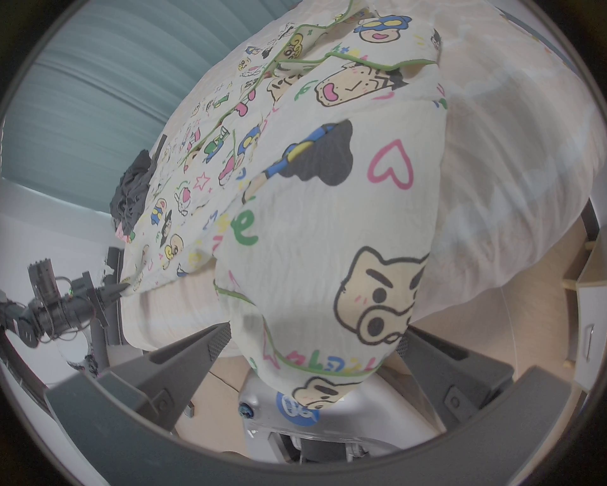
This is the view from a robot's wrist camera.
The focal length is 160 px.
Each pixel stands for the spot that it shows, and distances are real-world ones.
spatial distance pixel (229, 157) to pixel (362, 103): 5.3 inches
pixel (311, 339) depth estimate: 2.5 inches
pixel (362, 103) vs pixel (179, 242) closest: Pixel (362, 103)
real distance pixel (210, 161) to pixel (213, 314): 6.6 inches
